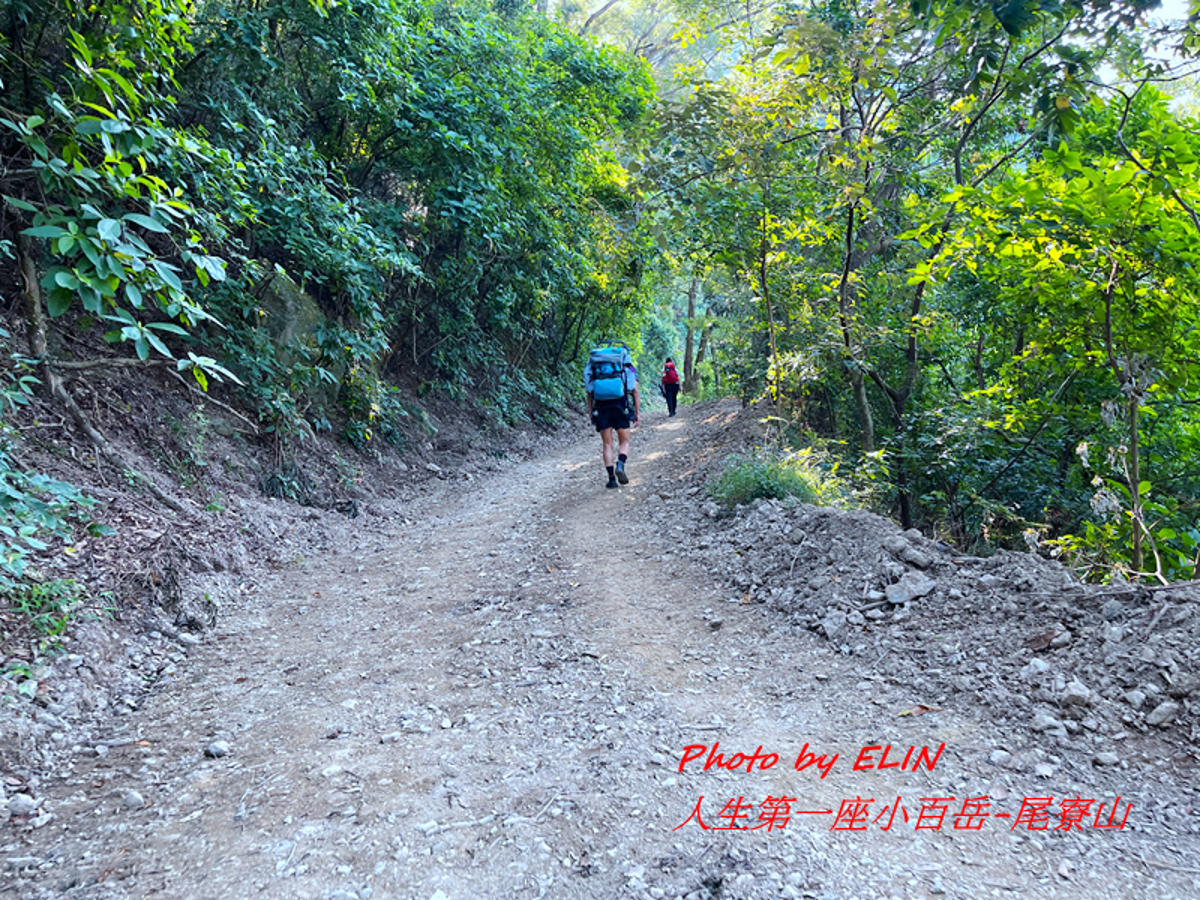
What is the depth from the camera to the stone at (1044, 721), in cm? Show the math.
Opposite edges: (1030, 726), (1060, 720)
Actual span across the line of sight ≈ 13.4 cm
Span in the image = sqrt((1060 - 1030)^2 + (726 - 720)^2) = 31 px
Focal length ≈ 660 px
Distance = focal length * actual span / span in the image = 660 * 13.4 / 31 = 285.3 cm
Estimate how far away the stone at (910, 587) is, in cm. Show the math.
Opposite edges: (886, 598), (935, 581)
Actual span across the line of sight ≈ 33.1 cm
Span in the image = sqrt((935 - 886)^2 + (598 - 581)^2) = 52 px
Distance = focal length * actual span / span in the image = 660 * 33.1 / 52 = 420.1 cm
